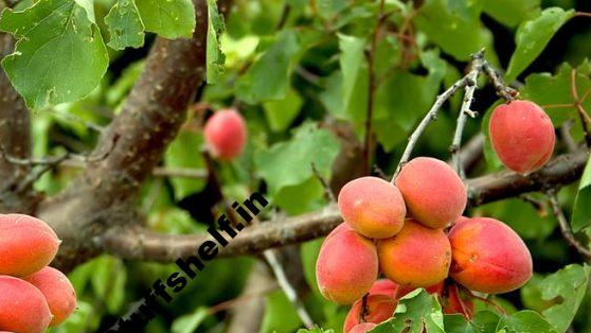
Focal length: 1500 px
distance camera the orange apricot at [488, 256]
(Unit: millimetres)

~833 mm

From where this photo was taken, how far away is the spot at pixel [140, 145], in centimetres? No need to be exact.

~118 cm

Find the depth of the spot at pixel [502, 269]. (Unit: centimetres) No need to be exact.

~83 cm

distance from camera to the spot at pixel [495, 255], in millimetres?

~834 mm

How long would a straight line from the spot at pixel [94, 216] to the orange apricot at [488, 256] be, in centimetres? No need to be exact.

~42 cm

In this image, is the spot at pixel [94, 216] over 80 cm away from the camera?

Yes

